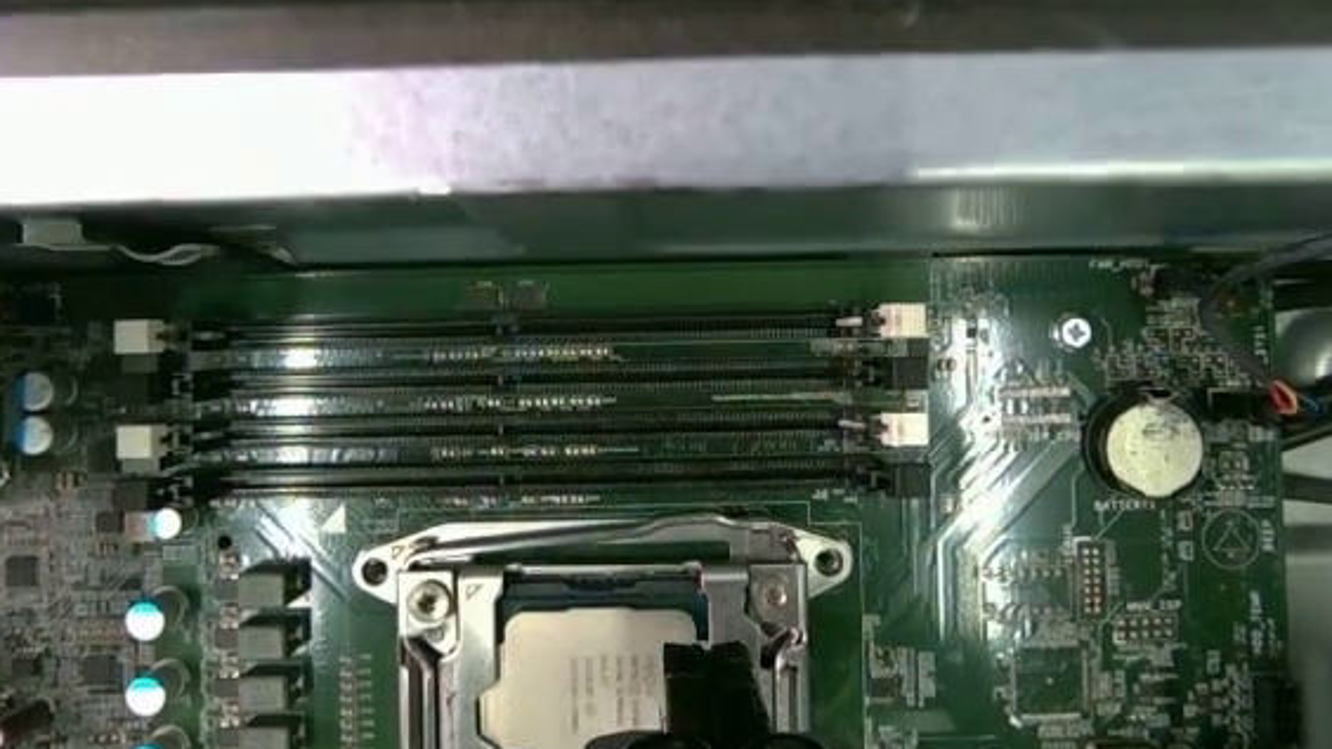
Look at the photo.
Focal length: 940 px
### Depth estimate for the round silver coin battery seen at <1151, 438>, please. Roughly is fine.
19 cm.

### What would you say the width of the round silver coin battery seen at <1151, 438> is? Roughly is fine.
2 cm.

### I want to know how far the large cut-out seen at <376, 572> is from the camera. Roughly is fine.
19 cm.

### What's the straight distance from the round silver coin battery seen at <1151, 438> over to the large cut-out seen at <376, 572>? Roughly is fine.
16 cm.

